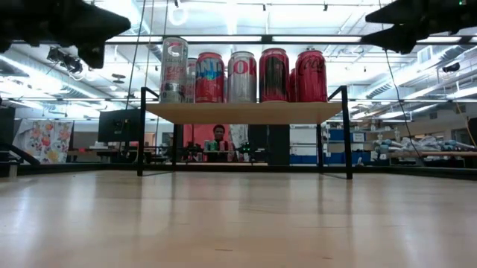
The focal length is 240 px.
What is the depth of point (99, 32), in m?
0.361
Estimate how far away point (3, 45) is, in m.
0.396
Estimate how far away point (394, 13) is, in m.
0.399
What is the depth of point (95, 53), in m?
0.433
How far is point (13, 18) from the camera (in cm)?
32.0
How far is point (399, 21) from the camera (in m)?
0.393
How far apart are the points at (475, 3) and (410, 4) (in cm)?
9.5
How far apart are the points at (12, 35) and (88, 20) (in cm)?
10.9
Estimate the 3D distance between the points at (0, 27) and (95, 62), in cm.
11.7
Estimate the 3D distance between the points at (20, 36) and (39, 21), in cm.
4.4
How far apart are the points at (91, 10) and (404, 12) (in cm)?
47.8
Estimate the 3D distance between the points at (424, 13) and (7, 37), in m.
0.600
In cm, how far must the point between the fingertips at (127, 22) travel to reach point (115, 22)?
1.8
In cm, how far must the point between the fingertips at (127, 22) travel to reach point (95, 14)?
4.1
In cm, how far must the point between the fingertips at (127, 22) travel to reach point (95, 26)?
4.5
